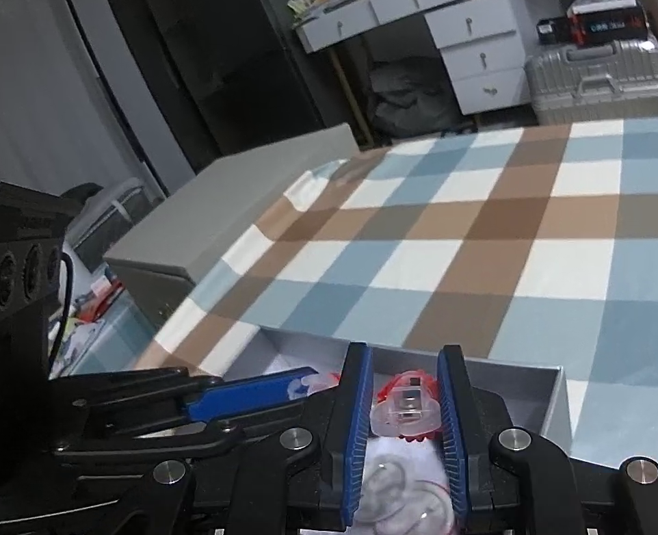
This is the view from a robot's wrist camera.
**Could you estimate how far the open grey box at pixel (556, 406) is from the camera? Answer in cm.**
That's 12.9 cm.

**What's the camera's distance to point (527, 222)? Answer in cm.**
32.0 cm or so.

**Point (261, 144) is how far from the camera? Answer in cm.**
Around 234.5 cm.

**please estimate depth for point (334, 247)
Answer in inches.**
It's about 17.4 in away.

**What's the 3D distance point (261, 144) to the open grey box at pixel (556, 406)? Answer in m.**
Roughly 2.389 m in a straight line.

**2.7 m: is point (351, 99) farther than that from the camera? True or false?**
False.

